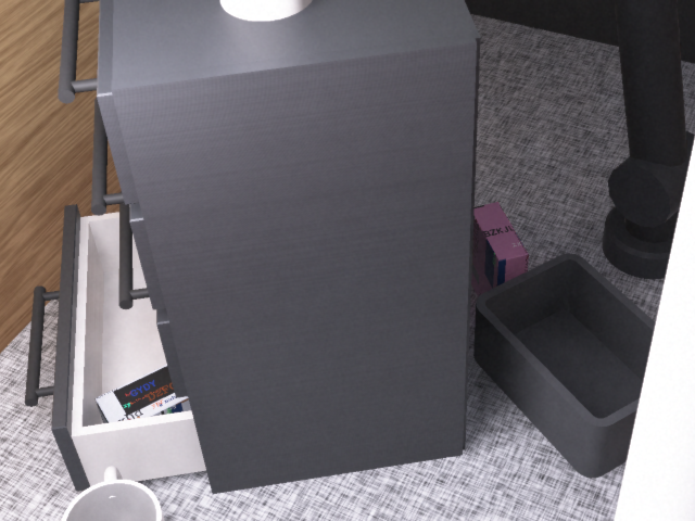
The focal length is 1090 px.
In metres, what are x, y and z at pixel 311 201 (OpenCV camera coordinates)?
(-0.023, -0.038, 0.701)

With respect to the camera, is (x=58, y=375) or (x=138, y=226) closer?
(x=138, y=226)

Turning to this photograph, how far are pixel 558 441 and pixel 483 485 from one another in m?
0.074

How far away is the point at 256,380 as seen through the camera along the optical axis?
815 millimetres

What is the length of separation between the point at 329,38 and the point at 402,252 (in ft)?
0.548

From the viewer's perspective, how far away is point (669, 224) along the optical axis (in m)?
1.027

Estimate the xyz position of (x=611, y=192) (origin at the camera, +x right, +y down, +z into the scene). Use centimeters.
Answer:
(24.9, -6.4, 102.3)

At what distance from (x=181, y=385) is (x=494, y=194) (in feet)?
1.520

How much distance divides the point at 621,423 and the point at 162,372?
386 millimetres

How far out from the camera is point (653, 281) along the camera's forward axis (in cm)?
105.4

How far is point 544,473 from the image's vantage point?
0.904 m

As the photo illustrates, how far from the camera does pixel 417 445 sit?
90.3 centimetres

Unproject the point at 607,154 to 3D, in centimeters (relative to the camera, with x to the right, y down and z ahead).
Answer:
(28.6, -11.6, 119.5)

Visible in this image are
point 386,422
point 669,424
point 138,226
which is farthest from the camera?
point 386,422

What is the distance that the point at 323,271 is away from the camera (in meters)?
0.746

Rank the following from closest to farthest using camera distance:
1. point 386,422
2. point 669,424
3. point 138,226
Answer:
1. point 669,424
2. point 138,226
3. point 386,422

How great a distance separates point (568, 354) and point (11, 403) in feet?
1.671

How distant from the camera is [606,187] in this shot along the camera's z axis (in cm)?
115.6

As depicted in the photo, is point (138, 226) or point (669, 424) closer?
point (669, 424)

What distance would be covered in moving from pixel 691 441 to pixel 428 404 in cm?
60.2

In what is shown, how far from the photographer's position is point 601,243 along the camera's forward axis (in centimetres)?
109.6

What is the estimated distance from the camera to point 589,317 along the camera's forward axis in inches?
39.39
